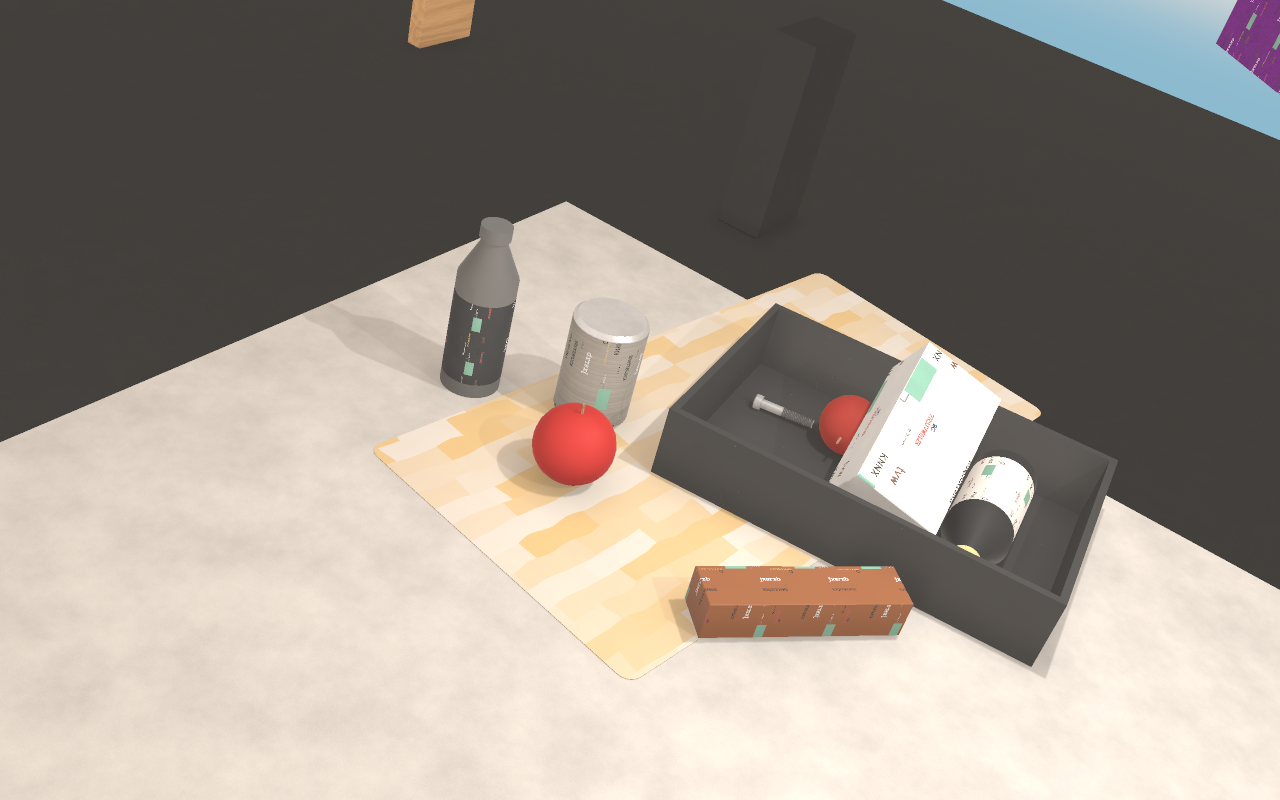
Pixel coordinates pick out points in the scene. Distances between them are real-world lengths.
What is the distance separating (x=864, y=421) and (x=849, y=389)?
14.9cm

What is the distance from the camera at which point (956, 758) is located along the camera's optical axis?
1.005 metres

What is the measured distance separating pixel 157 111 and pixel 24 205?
0.559 meters

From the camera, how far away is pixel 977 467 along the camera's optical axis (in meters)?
1.245

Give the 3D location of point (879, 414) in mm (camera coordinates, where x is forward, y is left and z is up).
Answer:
(1192, -222, -13)

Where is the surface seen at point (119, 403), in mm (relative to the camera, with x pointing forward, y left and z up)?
(1121, 454, -3)

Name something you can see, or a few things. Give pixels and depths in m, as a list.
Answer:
- bolt (780,411): 1.318 m
- box (918,438): 1.164 m

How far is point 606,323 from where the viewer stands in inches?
47.01

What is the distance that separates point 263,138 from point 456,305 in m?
2.152

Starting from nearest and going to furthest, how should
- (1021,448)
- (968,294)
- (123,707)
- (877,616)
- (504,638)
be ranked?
(123,707) → (504,638) → (877,616) → (1021,448) → (968,294)

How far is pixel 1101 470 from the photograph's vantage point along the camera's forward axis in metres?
1.274

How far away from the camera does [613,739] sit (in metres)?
0.944

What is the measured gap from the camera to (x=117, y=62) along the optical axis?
3.291 m

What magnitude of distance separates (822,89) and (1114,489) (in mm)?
1183

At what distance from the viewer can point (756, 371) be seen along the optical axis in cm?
138.8

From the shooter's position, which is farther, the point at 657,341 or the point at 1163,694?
the point at 657,341

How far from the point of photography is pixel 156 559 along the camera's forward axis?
0.985m
